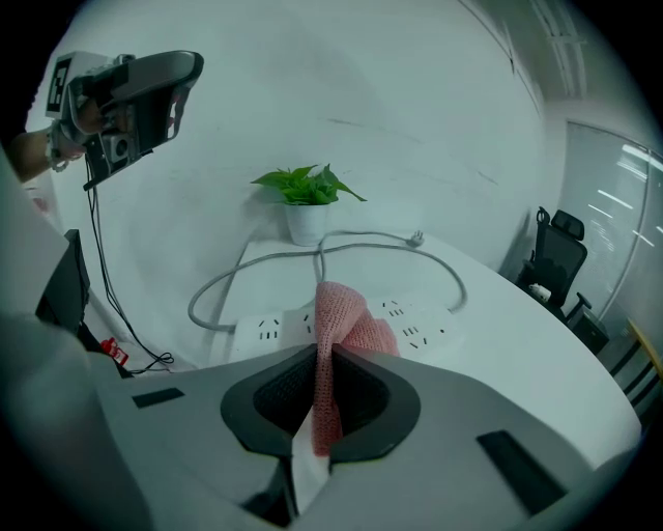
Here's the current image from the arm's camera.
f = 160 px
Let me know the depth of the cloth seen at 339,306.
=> 10.6cm.
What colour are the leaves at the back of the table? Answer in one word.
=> Green
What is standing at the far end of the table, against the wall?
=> It is a potted plant.
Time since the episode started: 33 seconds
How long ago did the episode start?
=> 33 seconds ago
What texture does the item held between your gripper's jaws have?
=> It has a knitted, woven-looking texture.
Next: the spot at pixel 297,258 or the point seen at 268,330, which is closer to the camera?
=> The point seen at 268,330.
